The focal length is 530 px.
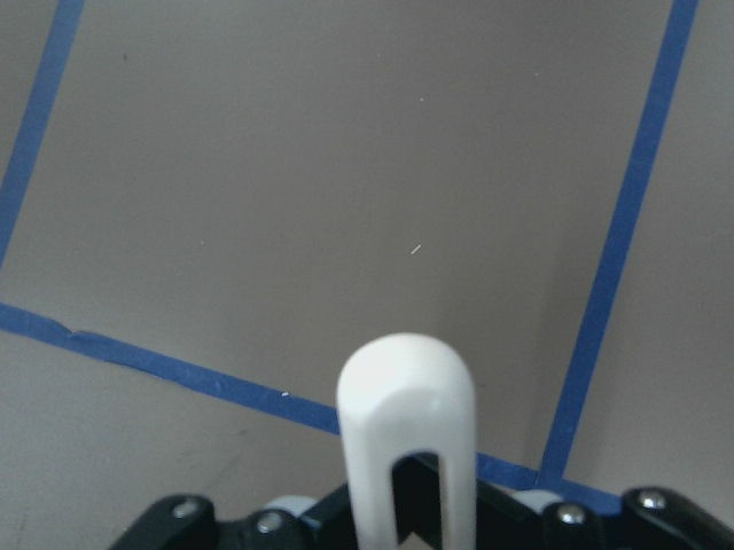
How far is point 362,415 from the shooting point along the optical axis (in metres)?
0.13

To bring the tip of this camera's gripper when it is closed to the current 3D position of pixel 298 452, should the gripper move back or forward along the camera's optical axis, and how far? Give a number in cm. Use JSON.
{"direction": "forward", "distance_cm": 4.8}

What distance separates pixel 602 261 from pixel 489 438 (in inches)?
3.26

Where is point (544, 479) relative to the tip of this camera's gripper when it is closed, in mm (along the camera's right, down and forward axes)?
(57, 22, 48)

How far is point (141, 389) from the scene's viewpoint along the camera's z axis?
0.21m

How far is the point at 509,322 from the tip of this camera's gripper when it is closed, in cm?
7.7

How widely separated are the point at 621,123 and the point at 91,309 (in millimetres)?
223

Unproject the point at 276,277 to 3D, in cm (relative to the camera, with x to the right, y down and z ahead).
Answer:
(-3.6, 0.0, 21.0)

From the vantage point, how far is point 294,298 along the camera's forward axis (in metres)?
0.21

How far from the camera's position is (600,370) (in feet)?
0.69

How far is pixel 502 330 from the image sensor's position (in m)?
0.21

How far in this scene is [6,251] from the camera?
210 millimetres

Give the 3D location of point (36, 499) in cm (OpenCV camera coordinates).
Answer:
(-13.1, 8.7, 20.8)

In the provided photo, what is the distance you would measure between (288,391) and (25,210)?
12.7 centimetres

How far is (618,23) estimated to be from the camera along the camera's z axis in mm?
213

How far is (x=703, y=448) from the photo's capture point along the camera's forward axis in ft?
0.69

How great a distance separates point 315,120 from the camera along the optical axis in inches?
8.32

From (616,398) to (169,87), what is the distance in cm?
21.6

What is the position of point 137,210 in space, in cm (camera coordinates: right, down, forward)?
(-9.2, -2.6, 21.0)

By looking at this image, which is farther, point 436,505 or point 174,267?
point 174,267

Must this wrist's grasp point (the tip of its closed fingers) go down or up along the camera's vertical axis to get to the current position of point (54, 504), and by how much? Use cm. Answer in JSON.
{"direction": "down", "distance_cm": 3.2}

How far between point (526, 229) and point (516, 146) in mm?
34

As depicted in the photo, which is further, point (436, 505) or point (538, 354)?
point (538, 354)

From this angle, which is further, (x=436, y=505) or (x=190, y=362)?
(x=190, y=362)

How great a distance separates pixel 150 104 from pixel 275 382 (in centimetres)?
12.1
